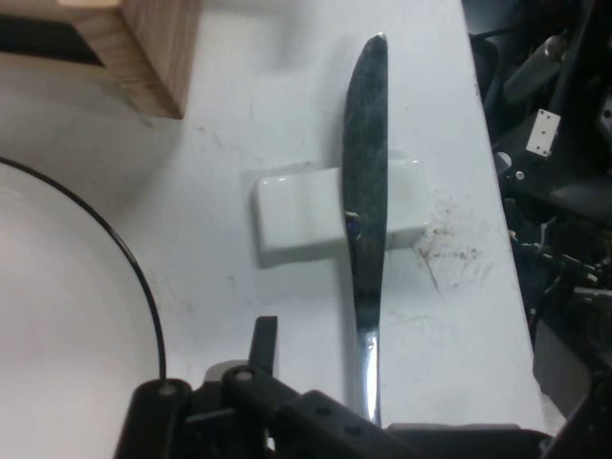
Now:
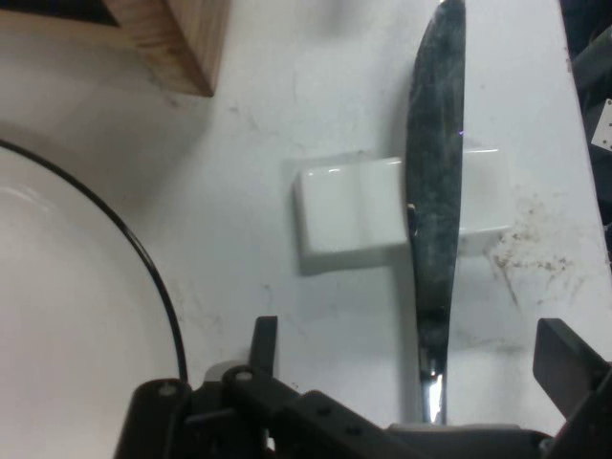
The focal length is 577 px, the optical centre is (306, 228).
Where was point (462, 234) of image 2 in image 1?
[391, 230]
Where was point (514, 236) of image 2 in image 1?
[435, 231]
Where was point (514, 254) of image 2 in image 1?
[435, 247]
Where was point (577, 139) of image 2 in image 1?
[483, 150]
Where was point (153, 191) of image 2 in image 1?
[132, 199]
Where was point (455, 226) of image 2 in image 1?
[383, 223]
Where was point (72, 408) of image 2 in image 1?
[66, 383]
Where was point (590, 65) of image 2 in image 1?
[529, 77]
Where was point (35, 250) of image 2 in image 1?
[33, 250]
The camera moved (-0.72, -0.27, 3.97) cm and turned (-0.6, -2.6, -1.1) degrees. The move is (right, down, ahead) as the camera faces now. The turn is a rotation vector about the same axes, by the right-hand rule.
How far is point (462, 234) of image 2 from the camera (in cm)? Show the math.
In image 1: (391, 230)
Lens distortion: small
With the camera's turn undone = (391, 230) rotated by (0.6, 2.6, 1.1) degrees = (418, 226)
Shift in x = 418 − 462 = -44 px
Pixels from centre = 418 − 306 = 112 px
Depth = (focal length × move right − pixels from centre × move ahead) / shift = (577 × (-0.72) − 112 × 3.97) / (-44) = (-415.44 − 444.64) / (-44) = -860.08 / (-44) = 19.5 cm
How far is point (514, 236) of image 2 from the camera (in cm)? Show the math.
In image 1: (435, 231)
Lens distortion: small
With the camera's turn undone = (435, 231) rotated by (0.6, 2.6, 1.1) degrees = (463, 228)
Shift in x = 463 − 514 = -51 px
Pixels from centre = 463 − 306 = 157 px
Depth = (focal length × move right − pixels from centre × move ahead) / shift = (577 × (-0.72) − 157 × 3.97) / (-51) = (-415.44 − 623.29) / (-51) = -1038.73 / (-51) = 20.4 cm
